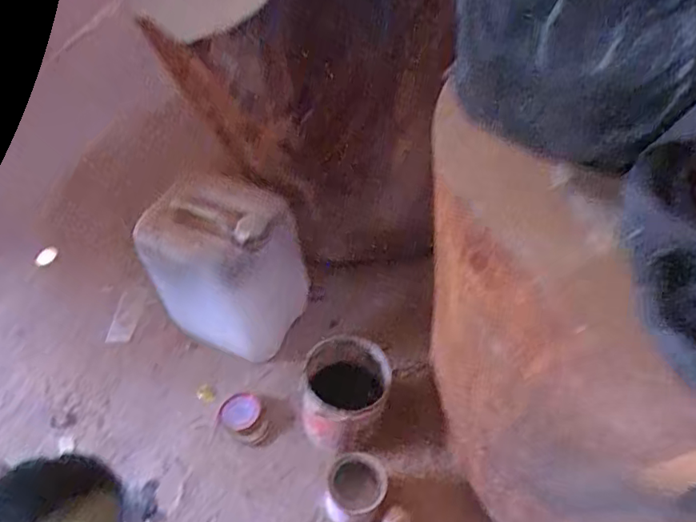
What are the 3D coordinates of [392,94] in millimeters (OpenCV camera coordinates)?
(73, -273, 908)

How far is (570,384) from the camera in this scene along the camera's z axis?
61.0 cm

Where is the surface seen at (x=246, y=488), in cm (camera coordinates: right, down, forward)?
(-20.7, 46.5, 113.0)

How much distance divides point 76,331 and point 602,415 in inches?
48.76

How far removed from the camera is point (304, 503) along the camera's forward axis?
110.7cm

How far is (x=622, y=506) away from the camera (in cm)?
67.8

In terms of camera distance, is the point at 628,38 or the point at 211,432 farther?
the point at 211,432

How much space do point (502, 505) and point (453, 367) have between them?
0.278 metres

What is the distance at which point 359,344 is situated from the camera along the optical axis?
3.748 feet

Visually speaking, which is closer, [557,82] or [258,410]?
[557,82]

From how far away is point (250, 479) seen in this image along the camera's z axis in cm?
113.6

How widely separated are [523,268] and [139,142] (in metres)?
1.523

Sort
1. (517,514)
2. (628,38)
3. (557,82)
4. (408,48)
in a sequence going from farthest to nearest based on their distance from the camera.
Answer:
(517,514) > (408,48) > (557,82) > (628,38)

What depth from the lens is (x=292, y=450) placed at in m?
1.149

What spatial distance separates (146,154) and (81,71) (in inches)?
16.08

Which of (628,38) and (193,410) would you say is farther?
(193,410)

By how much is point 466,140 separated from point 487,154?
46 millimetres

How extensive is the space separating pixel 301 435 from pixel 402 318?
362 mm

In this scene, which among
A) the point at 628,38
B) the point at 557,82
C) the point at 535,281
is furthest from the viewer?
the point at 557,82

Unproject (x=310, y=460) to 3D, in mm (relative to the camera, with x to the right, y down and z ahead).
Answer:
(-78, 410, 1134)

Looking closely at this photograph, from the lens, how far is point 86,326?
1393 mm

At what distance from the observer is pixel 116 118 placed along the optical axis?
5.938ft

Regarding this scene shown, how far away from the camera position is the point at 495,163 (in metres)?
0.865
